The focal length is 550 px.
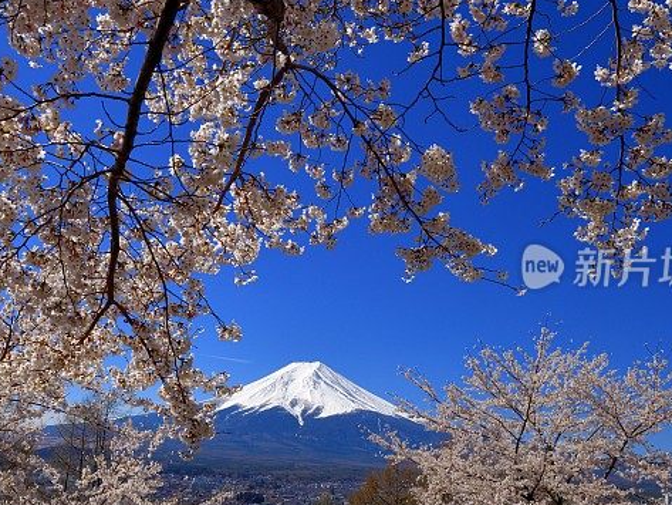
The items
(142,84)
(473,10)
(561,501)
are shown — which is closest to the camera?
(142,84)

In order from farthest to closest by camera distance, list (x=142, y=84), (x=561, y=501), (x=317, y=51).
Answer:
(x=561, y=501)
(x=317, y=51)
(x=142, y=84)

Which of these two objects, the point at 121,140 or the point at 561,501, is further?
the point at 561,501

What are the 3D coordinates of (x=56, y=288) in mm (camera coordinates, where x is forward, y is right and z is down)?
(3494, -1878, 238)

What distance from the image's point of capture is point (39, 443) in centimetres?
902

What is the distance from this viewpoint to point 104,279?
3761 millimetres

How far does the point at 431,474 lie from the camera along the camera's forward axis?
42.5 feet

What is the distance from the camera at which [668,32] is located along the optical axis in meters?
4.45

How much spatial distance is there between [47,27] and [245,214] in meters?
1.99

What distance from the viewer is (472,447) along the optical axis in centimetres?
1270

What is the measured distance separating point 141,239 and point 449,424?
11.0 meters

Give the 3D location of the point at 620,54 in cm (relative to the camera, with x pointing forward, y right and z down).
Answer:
(369, 172, -121)

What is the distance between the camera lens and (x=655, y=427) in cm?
1304

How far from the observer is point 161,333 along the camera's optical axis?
12.5 ft

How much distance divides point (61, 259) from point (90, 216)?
1.04 ft

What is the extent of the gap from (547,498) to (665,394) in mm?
4484

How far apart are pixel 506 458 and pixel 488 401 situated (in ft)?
4.98

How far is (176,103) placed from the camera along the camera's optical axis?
4.34 m

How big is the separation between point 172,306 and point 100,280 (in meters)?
0.56

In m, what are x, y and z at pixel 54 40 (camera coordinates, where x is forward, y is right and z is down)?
(3.09, -1.65, -1.24)

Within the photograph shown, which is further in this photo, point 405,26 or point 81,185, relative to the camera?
point 405,26

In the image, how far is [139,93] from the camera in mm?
2702

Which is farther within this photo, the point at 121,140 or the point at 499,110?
the point at 499,110
